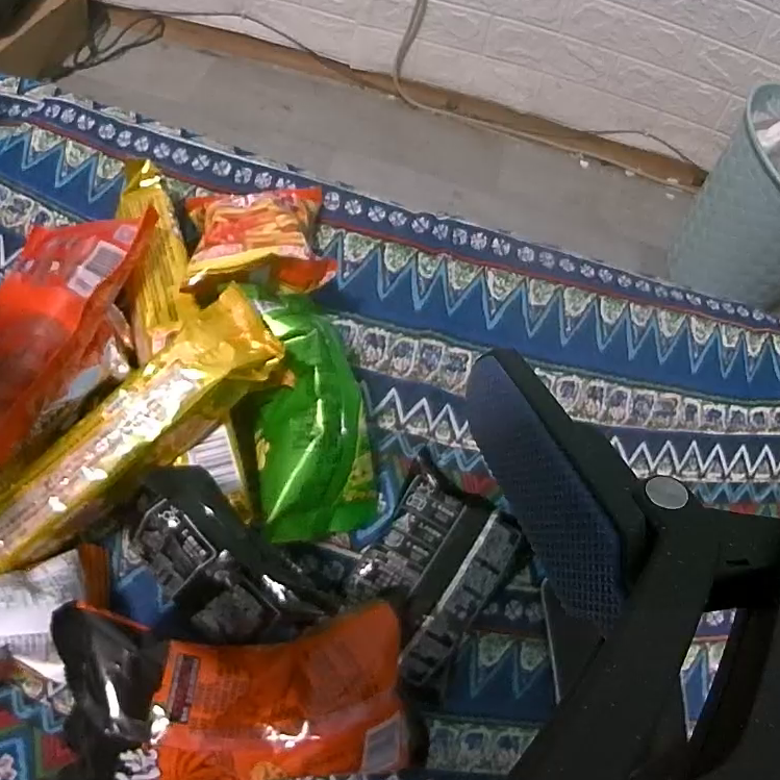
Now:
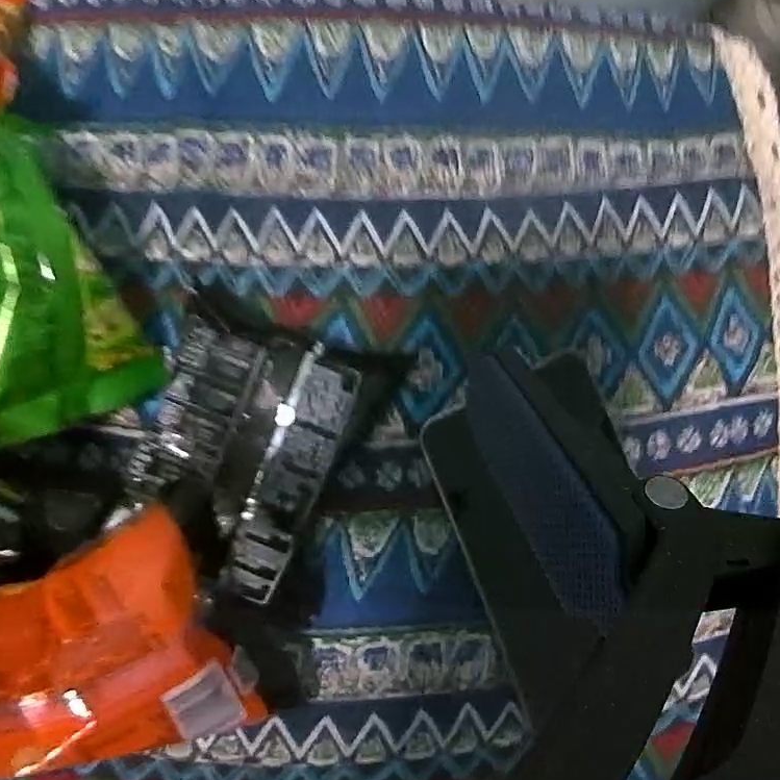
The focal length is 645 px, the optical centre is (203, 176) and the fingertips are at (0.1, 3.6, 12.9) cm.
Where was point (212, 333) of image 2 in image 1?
[433, 489]
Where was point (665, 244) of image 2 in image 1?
[727, 479]
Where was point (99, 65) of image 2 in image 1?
[370, 271]
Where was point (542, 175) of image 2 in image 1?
[655, 417]
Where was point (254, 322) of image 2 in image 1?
[453, 487]
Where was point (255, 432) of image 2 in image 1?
[449, 561]
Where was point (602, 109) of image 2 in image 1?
[706, 376]
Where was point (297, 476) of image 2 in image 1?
[470, 595]
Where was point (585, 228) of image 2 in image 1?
[677, 460]
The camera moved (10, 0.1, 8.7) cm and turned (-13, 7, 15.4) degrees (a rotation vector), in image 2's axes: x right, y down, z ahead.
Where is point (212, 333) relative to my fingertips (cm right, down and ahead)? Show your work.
Match in image 1: (433, 489)
Lens distortion: too large to triangulate
Depth ≈ 22.3 cm
Right of the camera ≈ 0.3 cm
Down from the camera ≈ 5.6 cm
Offset = (right, down, depth) − fingertips = (0.3, 5.6, 22.3) − (0.1, 3.6, 12.9) = (0.2, 2.0, 9.4) cm
Between the fingers? no
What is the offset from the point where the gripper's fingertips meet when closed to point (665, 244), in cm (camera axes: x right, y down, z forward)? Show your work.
Match in image 1: (727, 479)
Lens distortion: too large to triangulate
Depth ≈ 22.4 cm
Right of the camera ≈ 19.9 cm
Down from the camera ≈ 2.9 cm
Offset = (right, down, depth) − fingertips = (19.9, 2.9, 22.4) − (0.1, 3.6, 12.9) = (19.8, -0.7, 9.5) cm
Between the fingers? no
